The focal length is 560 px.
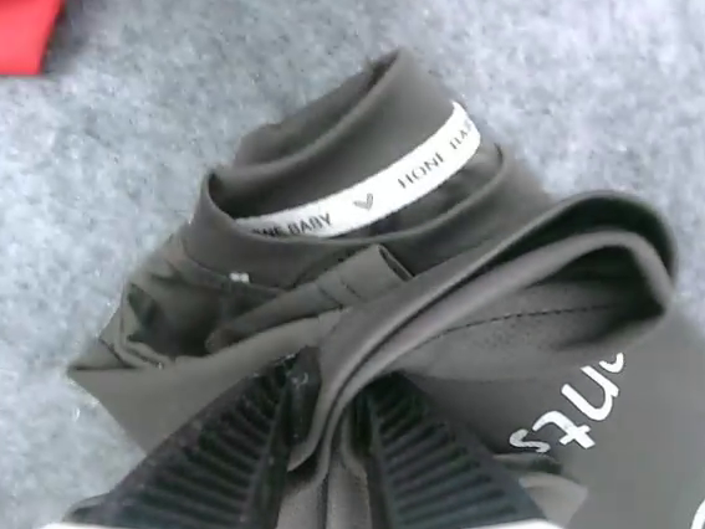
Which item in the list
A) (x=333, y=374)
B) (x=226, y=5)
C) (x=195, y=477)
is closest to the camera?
(x=195, y=477)

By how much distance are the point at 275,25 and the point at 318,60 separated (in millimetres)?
15

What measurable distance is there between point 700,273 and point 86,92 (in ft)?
0.62

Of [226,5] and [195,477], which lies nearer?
[195,477]

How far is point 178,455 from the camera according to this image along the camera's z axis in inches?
3.60

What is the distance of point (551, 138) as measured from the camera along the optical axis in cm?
16.6

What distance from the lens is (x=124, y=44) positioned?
6.02 inches

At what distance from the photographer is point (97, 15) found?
0.495 feet

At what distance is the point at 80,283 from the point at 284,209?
7.4 cm

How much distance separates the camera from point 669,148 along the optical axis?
0.554 ft

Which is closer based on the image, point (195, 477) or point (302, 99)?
point (195, 477)

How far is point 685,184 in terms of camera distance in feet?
0.56

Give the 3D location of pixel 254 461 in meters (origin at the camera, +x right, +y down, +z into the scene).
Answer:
(-0.016, 0.033, 0.095)

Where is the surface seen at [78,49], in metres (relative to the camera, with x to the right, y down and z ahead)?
(-0.073, -0.058, 0.152)

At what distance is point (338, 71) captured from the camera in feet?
0.52

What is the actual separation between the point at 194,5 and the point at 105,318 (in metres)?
0.09

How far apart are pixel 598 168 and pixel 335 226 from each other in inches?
3.49

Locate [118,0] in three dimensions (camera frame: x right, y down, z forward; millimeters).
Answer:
(-62, -70, 150)

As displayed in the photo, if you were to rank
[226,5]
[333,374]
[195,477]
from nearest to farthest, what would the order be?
[195,477] → [333,374] → [226,5]

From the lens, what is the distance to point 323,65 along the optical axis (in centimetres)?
15.9

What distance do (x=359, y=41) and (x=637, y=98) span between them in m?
0.08

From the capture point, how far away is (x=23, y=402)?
16.8 cm

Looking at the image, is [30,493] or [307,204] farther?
[30,493]
